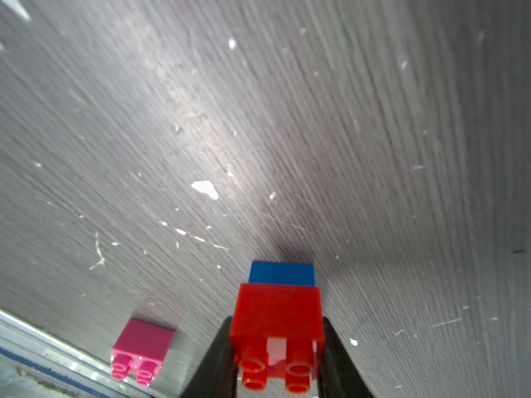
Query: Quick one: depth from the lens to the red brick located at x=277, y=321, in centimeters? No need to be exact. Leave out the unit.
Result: 8
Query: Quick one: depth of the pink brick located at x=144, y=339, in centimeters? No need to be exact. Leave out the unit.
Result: 15
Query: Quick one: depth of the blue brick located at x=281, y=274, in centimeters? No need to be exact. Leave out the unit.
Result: 10
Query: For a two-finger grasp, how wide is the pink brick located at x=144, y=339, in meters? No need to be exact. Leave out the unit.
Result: 0.03
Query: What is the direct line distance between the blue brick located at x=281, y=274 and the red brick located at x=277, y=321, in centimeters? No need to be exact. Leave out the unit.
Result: 3
